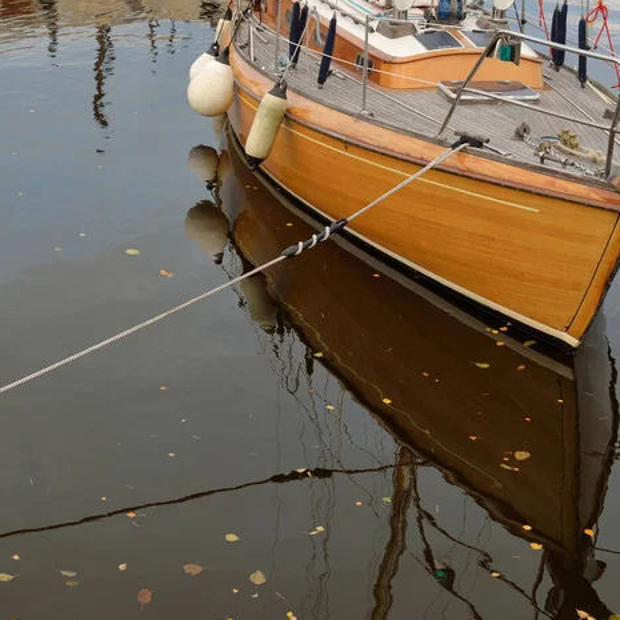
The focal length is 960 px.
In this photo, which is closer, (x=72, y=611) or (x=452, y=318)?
(x=72, y=611)

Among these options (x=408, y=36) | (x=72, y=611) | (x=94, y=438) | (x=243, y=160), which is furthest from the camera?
(x=243, y=160)

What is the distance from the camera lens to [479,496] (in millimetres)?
7307

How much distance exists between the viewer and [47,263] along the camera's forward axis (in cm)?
1049

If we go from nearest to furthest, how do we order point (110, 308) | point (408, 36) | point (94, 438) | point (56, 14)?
point (94, 438) → point (110, 308) → point (408, 36) → point (56, 14)

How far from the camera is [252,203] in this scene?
12521 mm

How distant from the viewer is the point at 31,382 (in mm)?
8432

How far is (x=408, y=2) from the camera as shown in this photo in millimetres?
11607

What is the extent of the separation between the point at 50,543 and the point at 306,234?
5.82 meters

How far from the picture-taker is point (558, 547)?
6850 millimetres

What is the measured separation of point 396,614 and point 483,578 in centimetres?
72

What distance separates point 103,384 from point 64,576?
2376 mm

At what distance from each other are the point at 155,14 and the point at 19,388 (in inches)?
647

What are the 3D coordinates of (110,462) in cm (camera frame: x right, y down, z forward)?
(-154, 117, 744)

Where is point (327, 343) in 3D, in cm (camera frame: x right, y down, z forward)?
(17, 33, 938)

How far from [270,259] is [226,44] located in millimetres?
5452

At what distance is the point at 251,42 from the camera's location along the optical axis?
13.3 m

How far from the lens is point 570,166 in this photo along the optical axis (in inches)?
339

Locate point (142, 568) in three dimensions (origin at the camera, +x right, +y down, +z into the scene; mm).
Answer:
(-1116, 1721, 6434)

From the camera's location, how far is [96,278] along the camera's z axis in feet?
33.5

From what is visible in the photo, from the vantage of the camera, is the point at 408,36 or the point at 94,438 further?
the point at 408,36

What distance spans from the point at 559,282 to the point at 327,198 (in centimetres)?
335

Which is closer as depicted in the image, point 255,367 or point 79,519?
point 79,519
